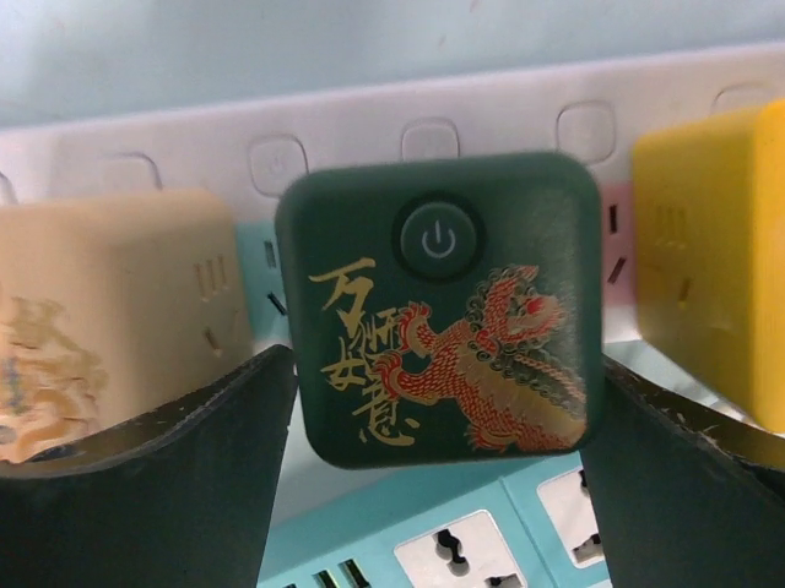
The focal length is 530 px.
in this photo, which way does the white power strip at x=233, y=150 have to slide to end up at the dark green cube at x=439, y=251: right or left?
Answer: right
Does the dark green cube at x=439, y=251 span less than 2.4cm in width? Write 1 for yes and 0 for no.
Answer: 0
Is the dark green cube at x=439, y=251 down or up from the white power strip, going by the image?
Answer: down
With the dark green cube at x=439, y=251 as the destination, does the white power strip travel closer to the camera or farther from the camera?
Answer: closer
